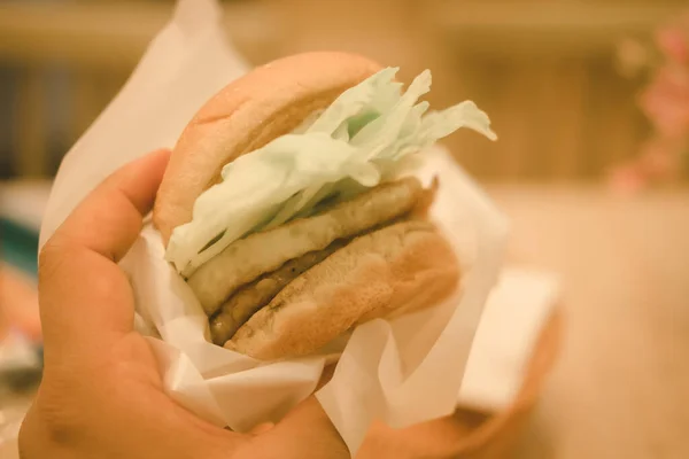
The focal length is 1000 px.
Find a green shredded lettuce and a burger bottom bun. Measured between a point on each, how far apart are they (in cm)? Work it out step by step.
Green shredded lettuce: at (319, 164), depth ~ 31.7 cm
Burger bottom bun: at (354, 292), depth ~ 32.7 cm
Gap across the image ~ 4.3 cm
Depth gap = 32.7 - 31.7 = 1.0 cm
Straight-line distance = sqrt(gap across the image**2 + depth gap**2) = sqrt(4.3**2 + 1.0**2) = 4.4 cm
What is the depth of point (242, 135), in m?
0.329
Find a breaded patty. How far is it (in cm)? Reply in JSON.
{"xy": [299, 241], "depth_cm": 32.8}
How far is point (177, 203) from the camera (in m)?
0.330
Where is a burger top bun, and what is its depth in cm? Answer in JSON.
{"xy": [249, 123], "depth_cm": 32.9}
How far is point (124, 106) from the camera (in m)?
0.386
